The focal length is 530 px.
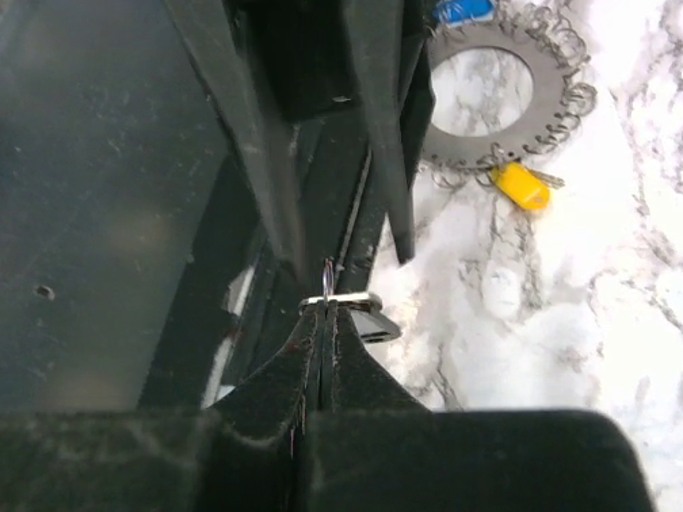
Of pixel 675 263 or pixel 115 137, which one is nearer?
pixel 675 263

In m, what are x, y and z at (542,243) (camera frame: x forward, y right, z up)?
(0.357, 0.136, 0.009)

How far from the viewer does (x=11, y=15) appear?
2.075ft

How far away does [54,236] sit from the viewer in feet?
1.606

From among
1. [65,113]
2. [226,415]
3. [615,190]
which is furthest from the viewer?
[65,113]

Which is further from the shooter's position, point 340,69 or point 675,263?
point 675,263

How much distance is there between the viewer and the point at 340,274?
39.6 cm

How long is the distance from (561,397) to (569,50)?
0.258 meters

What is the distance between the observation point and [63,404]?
1.393ft

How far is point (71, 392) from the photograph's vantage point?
1.399ft

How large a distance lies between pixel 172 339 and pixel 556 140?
32.3cm

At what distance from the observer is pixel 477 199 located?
1.250 feet

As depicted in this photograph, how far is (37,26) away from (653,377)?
2.300 ft

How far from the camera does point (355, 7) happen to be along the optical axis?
13.5cm

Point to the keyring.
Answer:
(499, 90)

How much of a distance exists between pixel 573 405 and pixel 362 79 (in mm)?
263

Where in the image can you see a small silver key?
(350,306)

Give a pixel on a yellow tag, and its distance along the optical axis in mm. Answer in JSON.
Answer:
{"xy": [519, 186], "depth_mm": 364}

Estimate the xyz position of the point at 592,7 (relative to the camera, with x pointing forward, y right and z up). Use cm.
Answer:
(40.6, 19.7, 19.4)

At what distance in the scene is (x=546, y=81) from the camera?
1.292 feet

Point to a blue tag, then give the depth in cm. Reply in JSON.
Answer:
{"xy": [462, 10], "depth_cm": 43.6}
